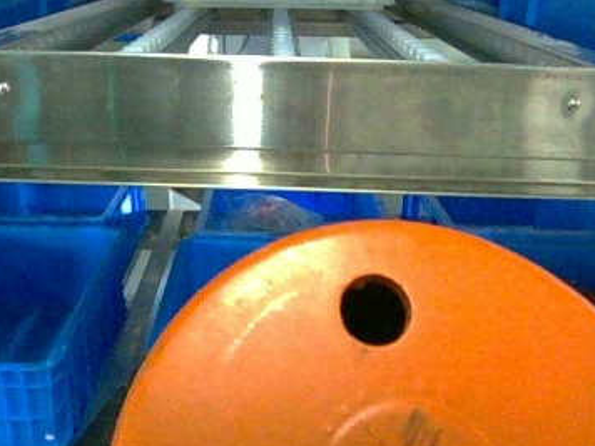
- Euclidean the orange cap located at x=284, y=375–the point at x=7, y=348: 44 inches.
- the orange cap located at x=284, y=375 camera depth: 3 inches.
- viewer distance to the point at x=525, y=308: 3 inches.
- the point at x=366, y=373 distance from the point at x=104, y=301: 40 inches.
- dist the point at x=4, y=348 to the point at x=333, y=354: 44 inches.
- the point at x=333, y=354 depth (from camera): 3 inches.
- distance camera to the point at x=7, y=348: 42 inches.
